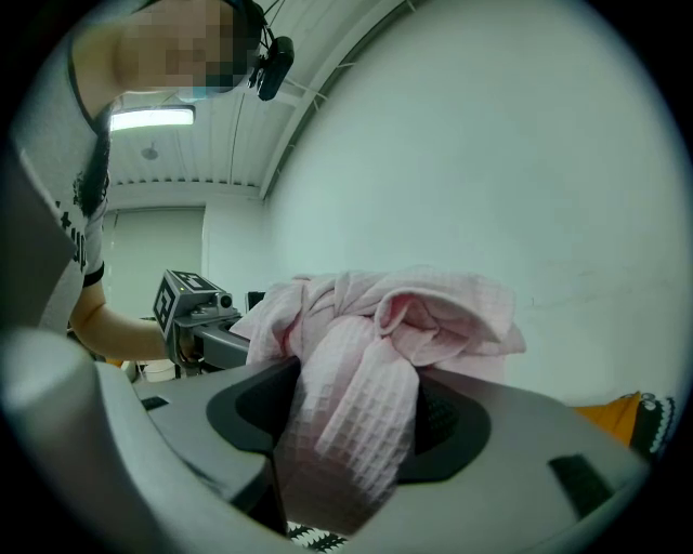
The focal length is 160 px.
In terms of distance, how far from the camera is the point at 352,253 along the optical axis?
0.907 m

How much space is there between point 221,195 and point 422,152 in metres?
3.313

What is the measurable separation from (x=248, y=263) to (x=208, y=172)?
171.5cm

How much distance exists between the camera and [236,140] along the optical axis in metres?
1.547

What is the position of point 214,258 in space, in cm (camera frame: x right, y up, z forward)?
(-216.0, 25.6, 225.6)

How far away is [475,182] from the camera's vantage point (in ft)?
1.276

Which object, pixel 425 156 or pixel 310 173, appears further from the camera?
pixel 310 173

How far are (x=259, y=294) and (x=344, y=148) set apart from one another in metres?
1.614

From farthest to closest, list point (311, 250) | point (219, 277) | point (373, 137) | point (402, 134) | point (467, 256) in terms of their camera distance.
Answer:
point (219, 277)
point (311, 250)
point (373, 137)
point (402, 134)
point (467, 256)

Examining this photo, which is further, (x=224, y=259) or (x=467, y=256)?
(x=224, y=259)

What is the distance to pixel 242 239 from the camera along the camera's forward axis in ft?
8.347

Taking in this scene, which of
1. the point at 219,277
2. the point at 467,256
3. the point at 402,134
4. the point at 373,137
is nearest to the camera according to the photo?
the point at 467,256

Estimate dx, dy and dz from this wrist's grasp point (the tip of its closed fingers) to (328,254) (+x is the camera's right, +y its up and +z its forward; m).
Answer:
(-0.114, 0.181, 0.994)

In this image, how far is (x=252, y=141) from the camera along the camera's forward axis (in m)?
1.654

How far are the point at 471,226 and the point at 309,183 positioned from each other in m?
1.386

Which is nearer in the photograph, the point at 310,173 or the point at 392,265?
the point at 392,265

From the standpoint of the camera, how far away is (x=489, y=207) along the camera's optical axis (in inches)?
14.32

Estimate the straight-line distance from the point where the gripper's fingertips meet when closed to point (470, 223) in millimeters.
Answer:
540

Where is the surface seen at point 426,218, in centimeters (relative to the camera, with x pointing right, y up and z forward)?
(29.2, 20.5, 54.9)

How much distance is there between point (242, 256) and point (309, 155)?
2.002 meters

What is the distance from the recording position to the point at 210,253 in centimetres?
222.4

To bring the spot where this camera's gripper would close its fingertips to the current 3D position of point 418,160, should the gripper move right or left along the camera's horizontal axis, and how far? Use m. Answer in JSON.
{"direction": "right", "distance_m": 0.296}

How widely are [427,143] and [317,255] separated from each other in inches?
38.14

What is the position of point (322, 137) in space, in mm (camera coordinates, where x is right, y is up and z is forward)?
(-213, 1192, 1183)

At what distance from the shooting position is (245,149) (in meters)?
1.769

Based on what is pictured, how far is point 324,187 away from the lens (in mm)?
1162
